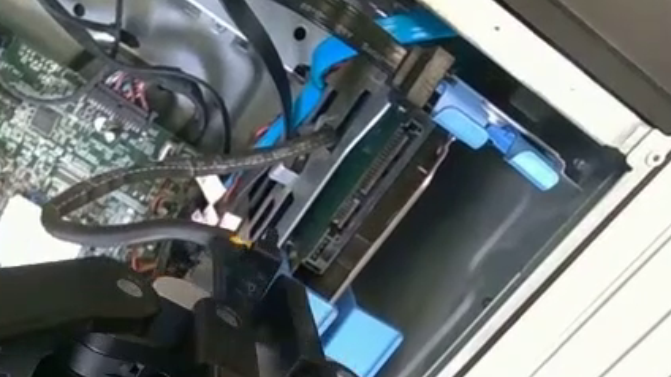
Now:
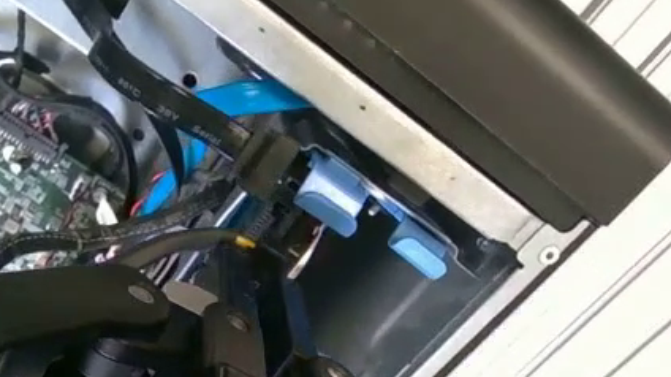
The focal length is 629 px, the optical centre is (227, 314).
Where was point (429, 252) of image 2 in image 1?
[543, 163]
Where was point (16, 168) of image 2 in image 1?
[110, 137]
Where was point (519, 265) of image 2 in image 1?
[628, 168]
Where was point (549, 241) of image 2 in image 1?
[656, 145]
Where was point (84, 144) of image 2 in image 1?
[168, 114]
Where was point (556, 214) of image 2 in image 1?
[663, 119]
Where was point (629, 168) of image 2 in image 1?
out of view
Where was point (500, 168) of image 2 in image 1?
[615, 79]
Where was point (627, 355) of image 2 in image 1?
out of view
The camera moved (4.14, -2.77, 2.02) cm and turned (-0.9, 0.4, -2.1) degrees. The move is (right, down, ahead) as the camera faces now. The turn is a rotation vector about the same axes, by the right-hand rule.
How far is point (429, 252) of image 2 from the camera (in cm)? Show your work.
Match in image 1: (543, 163)
Lens distortion: small
Without the rotation = (543, 163) rotated by (0.9, -0.4, 2.1) degrees = (544, 165)
Disparity in x = 544 - 429 = 115 px
Pixels from centre = 544 - 227 = 317 px
Depth = (focal length × move right - pixels from centre × move ahead) / disparity = (629 × 4.14 - 317 × 2.02) / 115 = (2604.06 - 640.34) / 115 = 1963.72 / 115 = 17.1 cm
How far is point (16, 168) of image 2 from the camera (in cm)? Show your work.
Match in image 1: (110, 137)
Lens distortion: small
Without the rotation = (110, 137) rotated by (0.9, -0.4, 2.1) degrees = (112, 122)
Disparity in x = 112 - 16 = 96 px
Pixels from centre = 112 - 227 = -115 px
Depth = (focal length × move right - pixels from centre × move ahead) / disparity = (629 × 4.14 - (-115) × 2.02) / 96 = (2604.06 - (-232.3)) / 96 = 2836.36 / 96 = 29.5 cm
